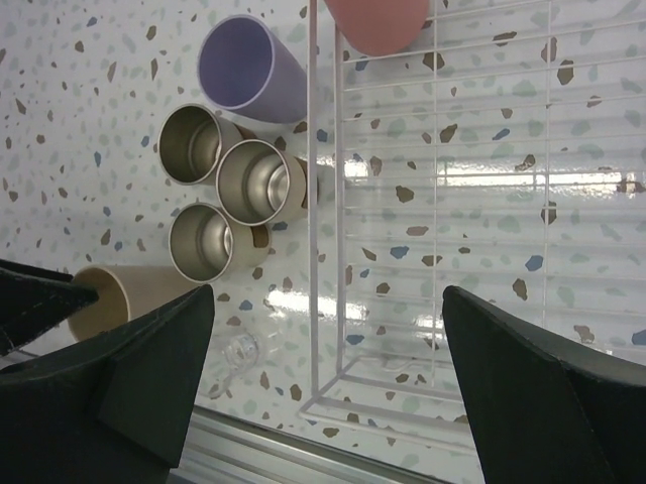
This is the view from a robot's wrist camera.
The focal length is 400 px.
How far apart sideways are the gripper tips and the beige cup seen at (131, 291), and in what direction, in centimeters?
The horizontal offset in the image from the tool tip to the beige cup seen at (131, 291) is 18.3 cm to the left.
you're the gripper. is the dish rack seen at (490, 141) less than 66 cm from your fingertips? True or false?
True
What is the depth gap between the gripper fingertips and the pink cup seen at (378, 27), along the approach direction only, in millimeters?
The pink cup seen at (378, 27) lies ahead of the gripper tips, along the gripper axis, by 241 mm.
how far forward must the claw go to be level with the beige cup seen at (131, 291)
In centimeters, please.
Depth-wise, along the approach, the beige cup seen at (131, 291) lies in front of the fingers by 12.0 cm.
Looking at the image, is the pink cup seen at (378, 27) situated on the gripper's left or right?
In this image, the pink cup seen at (378, 27) sits on the gripper's right.
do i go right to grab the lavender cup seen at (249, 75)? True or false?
False
